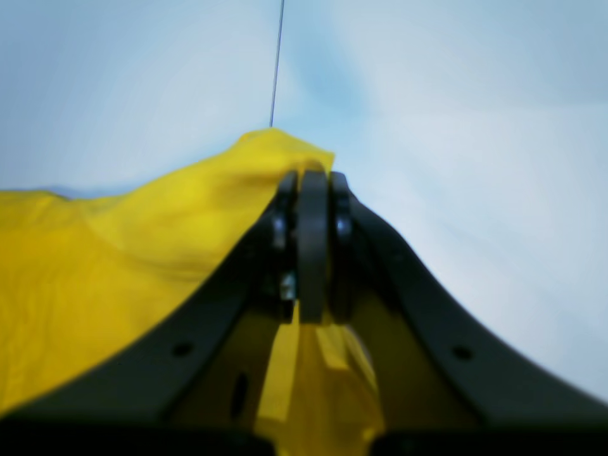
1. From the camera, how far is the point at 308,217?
0.090m.
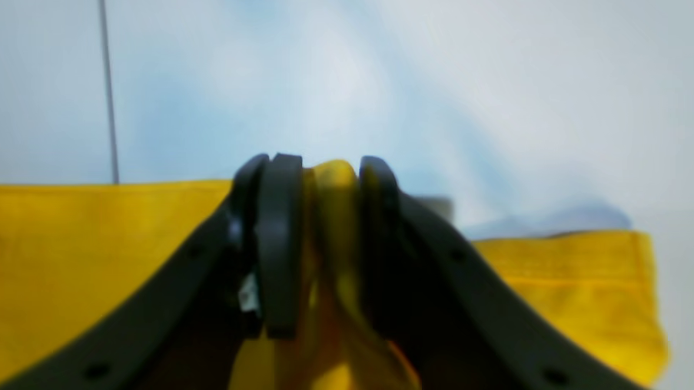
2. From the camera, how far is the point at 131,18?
0.138m.
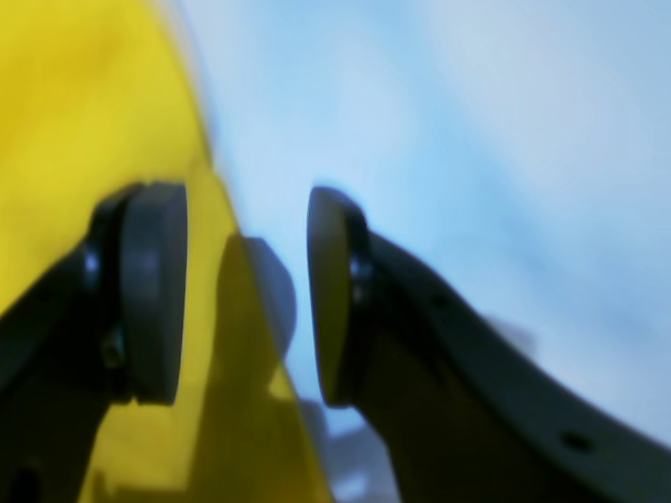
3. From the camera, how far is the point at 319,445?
0.150m.
